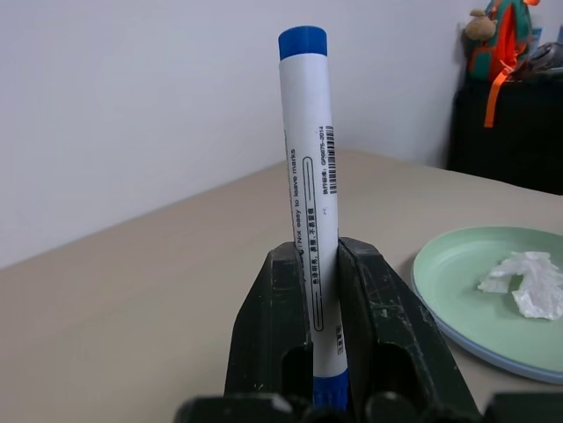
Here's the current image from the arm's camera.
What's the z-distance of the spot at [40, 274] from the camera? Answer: The distance between the lens and the spot at [40, 274] is 45.8 cm.
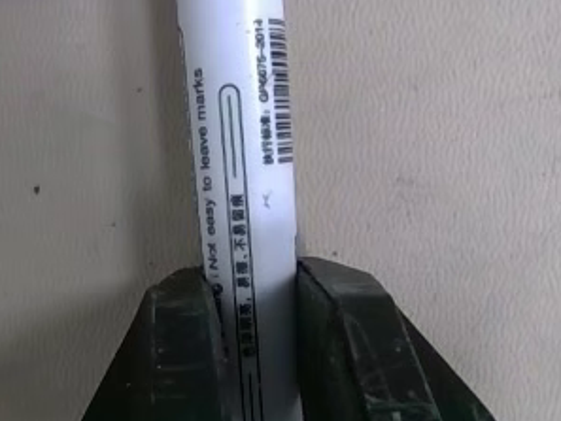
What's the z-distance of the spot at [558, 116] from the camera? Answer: The distance between the lens and the spot at [558, 116] is 10.8 cm.
